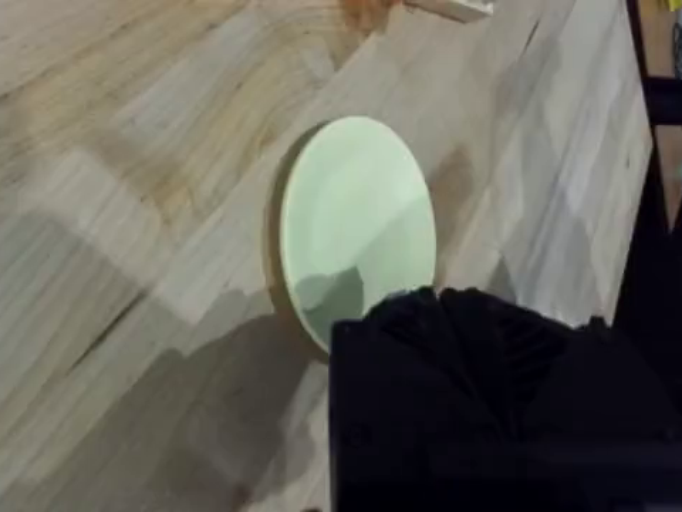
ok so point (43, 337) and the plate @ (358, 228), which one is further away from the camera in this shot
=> plate @ (358, 228)
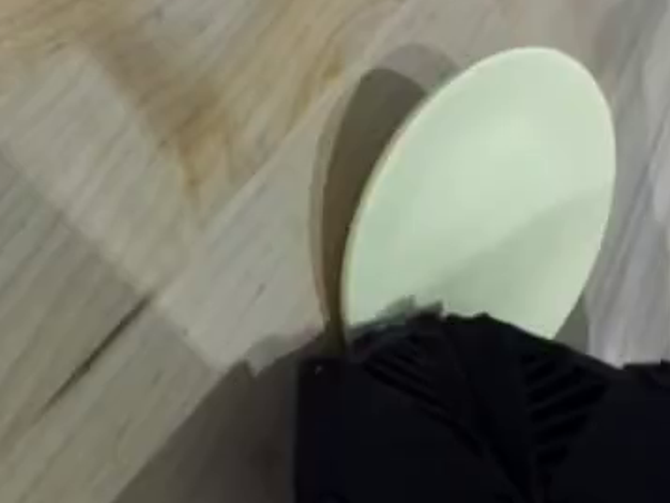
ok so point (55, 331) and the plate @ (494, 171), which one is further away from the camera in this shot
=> plate @ (494, 171)
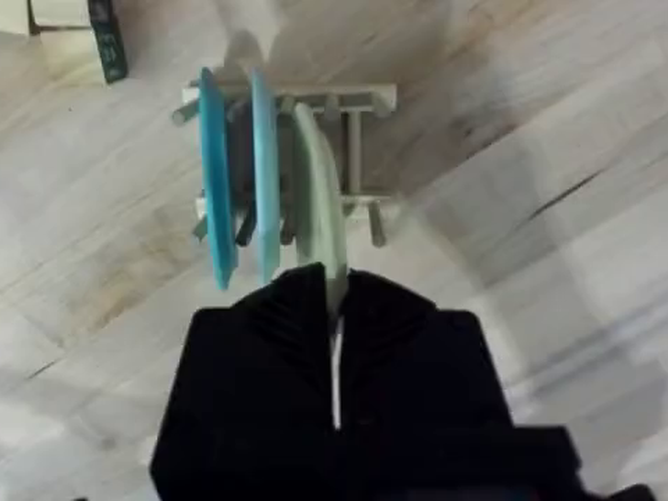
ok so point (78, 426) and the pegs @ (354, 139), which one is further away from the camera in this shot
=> point (78, 426)
